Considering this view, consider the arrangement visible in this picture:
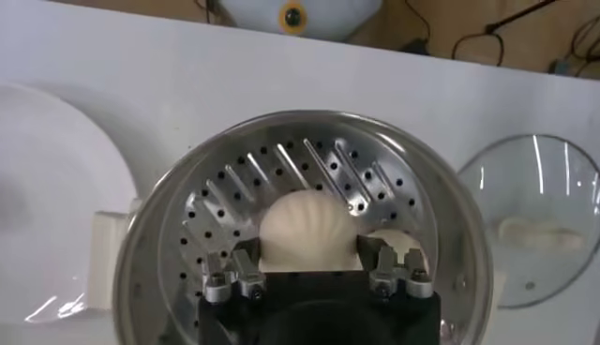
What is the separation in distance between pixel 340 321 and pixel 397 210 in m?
0.204

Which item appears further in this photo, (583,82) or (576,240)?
(583,82)

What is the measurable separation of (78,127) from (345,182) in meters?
0.342

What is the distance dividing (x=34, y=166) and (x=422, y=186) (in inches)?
18.95

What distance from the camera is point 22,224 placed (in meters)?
0.416

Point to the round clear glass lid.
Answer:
[533,220]

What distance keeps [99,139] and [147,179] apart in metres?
0.077

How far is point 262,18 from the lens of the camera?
0.869m

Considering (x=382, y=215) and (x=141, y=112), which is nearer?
(x=382, y=215)

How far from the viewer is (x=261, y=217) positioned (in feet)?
0.982

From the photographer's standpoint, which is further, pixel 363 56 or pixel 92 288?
pixel 363 56

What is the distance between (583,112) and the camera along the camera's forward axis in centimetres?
48.0

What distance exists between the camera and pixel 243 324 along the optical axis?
0.432 ft

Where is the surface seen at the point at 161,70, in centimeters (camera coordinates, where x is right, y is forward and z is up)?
(-18.4, 40.3, 14.1)

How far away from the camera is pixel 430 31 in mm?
1146

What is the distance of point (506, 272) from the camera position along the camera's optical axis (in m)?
0.490

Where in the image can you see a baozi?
(305,232)

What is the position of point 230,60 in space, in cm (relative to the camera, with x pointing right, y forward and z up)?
(-9.6, 41.0, 15.7)

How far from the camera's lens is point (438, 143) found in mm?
463
